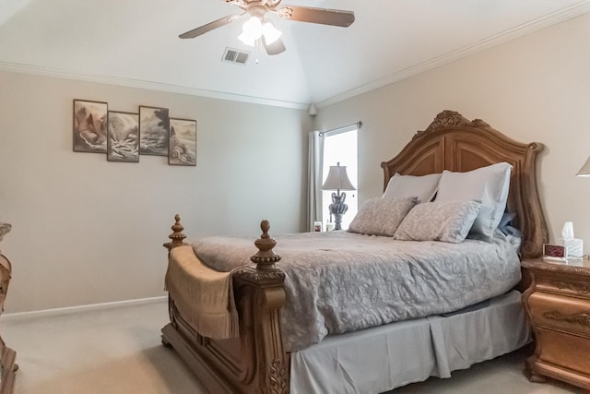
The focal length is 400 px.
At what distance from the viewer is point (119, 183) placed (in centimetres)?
444

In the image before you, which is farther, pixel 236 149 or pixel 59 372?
pixel 236 149

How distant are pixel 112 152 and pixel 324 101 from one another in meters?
2.77

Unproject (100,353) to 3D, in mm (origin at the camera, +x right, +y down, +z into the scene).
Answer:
(-1459, 1178, 3000)

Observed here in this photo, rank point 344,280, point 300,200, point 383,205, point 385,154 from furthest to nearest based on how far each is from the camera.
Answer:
point 300,200
point 385,154
point 383,205
point 344,280

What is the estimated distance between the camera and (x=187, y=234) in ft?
15.9

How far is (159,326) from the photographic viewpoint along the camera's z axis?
12.1 ft

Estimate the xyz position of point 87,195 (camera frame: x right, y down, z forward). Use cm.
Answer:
(-223, -2, 427)

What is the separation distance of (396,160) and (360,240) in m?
1.42

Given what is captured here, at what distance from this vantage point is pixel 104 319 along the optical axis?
391cm

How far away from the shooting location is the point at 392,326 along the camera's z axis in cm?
221

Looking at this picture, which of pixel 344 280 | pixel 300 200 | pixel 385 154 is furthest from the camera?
pixel 300 200

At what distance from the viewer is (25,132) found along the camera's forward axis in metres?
3.99

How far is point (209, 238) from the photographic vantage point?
3039 millimetres

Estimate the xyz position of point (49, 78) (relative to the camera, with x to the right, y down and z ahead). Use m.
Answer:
(-2.53, -1.22, 4.11)

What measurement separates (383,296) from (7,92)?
4.06 metres

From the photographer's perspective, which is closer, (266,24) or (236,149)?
(266,24)

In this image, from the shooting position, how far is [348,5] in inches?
154

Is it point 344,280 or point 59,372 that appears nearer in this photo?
point 344,280

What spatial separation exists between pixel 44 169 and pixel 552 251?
178 inches

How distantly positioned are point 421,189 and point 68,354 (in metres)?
3.17

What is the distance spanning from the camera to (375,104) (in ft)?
15.3

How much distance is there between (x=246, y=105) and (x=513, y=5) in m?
3.19
